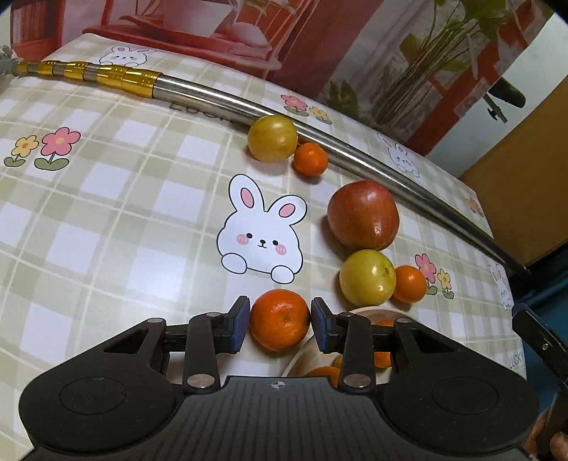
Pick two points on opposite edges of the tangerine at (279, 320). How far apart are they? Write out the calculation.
Real size: about 3.9 cm
Endpoints: (279, 288), (279, 351)
Size in pixels = 351 - 288 = 63 px
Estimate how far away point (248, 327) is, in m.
0.171
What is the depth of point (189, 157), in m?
0.220
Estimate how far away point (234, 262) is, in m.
0.192
